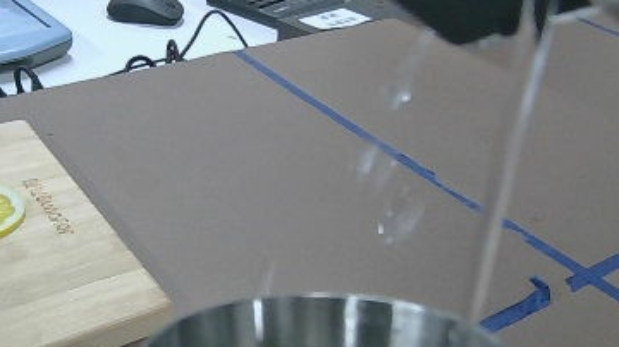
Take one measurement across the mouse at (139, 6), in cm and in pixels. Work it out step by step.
Physical size ≈ 10.1 cm
Endpoints: (107, 6), (181, 6)
Apparent size = 181 - 107 = 74 px
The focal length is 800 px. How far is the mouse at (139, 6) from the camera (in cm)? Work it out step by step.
Distance from the camera = focal length * physical size / apparent size = 800 * 10.1 / 74 = 109.2 cm
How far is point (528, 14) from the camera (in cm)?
10.7
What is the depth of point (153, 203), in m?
0.53
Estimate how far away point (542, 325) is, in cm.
44.2
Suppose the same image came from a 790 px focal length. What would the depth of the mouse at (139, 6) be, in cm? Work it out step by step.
Distance from the camera = focal length * physical size / apparent size = 790 * 10.1 / 74 = 107.8 cm
